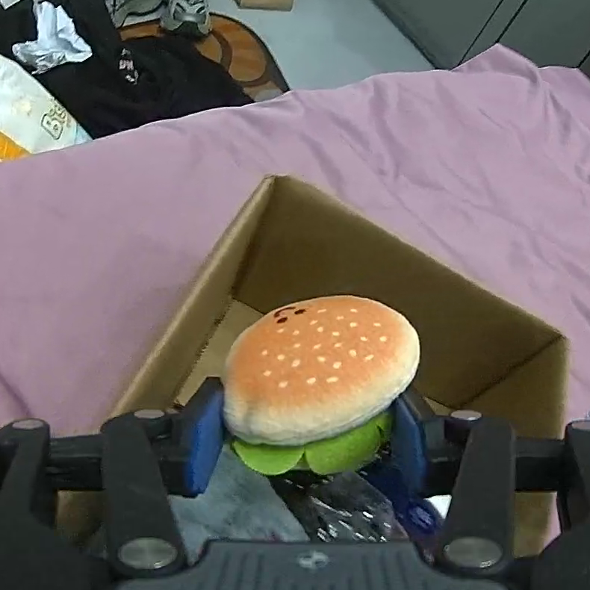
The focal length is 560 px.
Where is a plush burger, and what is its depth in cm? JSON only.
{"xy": [320, 383], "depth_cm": 12.3}
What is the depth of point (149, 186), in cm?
29.6
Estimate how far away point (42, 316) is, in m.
0.23
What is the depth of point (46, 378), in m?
0.22
